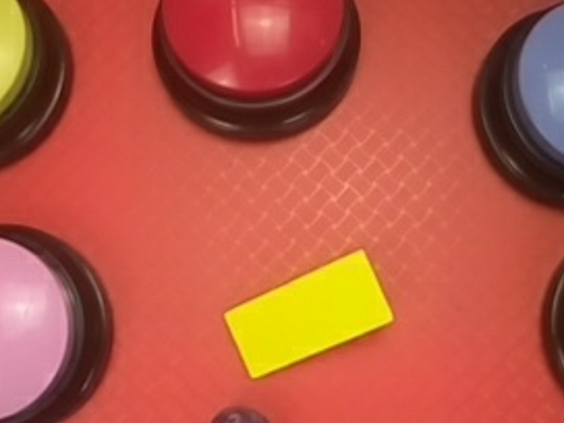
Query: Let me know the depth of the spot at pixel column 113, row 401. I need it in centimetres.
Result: Roughly 27.5 cm.
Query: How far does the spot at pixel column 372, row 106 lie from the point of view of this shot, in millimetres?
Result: The camera is 300 mm from the spot at pixel column 372, row 106.
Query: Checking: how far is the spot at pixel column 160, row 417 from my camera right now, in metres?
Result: Maybe 0.273 m.
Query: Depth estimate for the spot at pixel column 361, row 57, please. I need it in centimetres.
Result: Roughly 30.4 cm from the viewpoint.
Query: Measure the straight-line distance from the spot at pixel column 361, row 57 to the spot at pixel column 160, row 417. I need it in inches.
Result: Best guess: 6.9 in.
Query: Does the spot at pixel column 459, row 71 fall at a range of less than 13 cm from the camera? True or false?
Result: False
